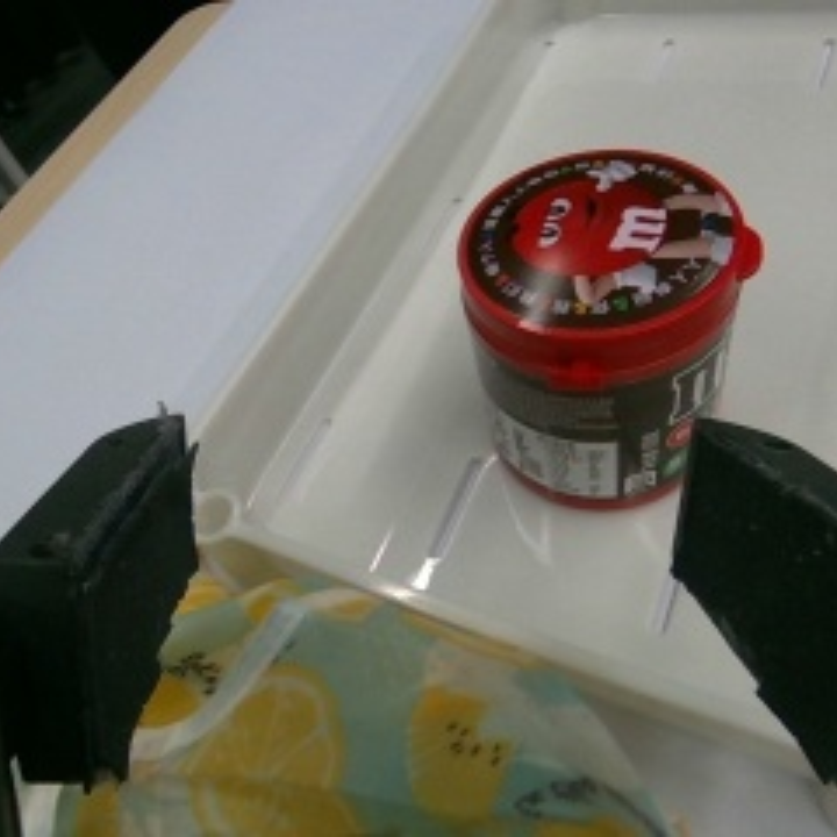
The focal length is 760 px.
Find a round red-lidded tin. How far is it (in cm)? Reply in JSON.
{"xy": [608, 249], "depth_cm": 16.6}
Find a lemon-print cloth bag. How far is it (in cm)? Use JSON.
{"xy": [347, 720], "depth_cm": 14.4}
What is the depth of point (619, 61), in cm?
33.9
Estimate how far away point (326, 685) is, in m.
0.151
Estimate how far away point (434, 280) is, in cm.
29.1
